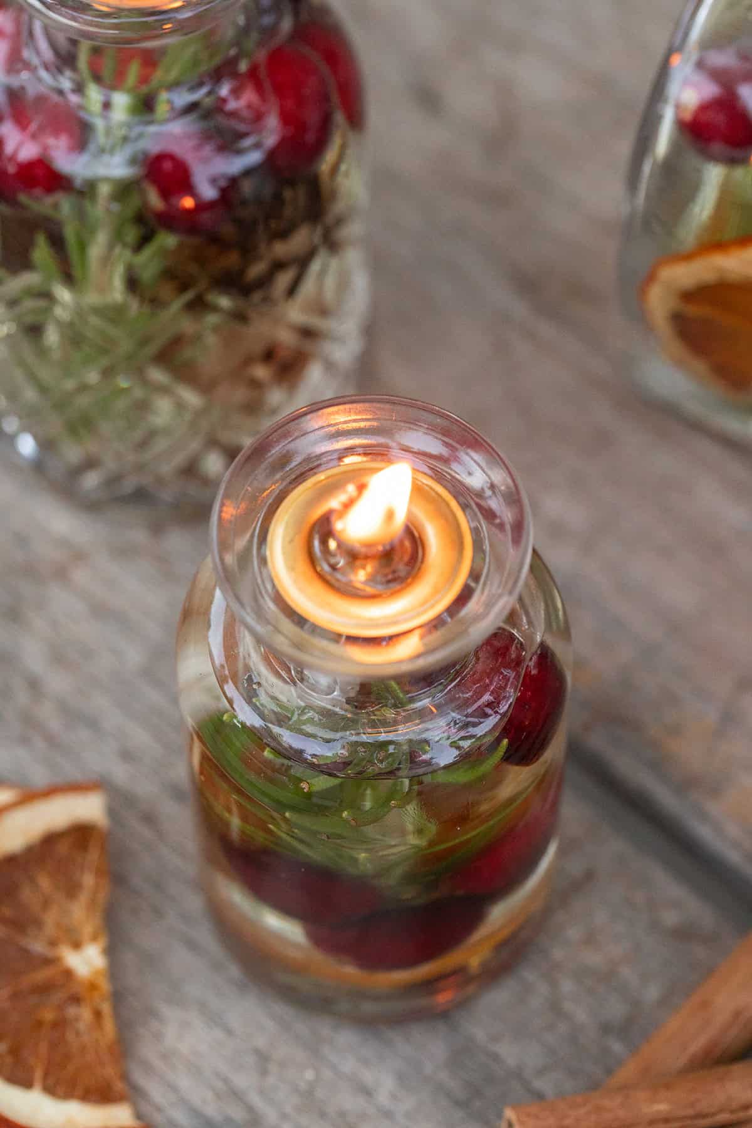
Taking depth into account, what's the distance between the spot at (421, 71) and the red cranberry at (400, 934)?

The straight-line distance between the spot at (421, 71) and the red cranberry at (400, 934) is 20 centimeters.

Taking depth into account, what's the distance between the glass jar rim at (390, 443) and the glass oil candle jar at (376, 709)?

The straight-line distance between the glass jar rim at (390, 443) and the glass oil candle jar at (376, 709) is 4 centimeters.

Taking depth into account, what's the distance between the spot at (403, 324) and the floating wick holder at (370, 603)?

The straight-line distance between the spot at (403, 324) and the floating wick holder at (370, 603) is 14 centimeters.

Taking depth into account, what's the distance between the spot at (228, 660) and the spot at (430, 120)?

The straight-line distance between the spot at (228, 660) and the spot at (430, 120) is 17 centimeters.

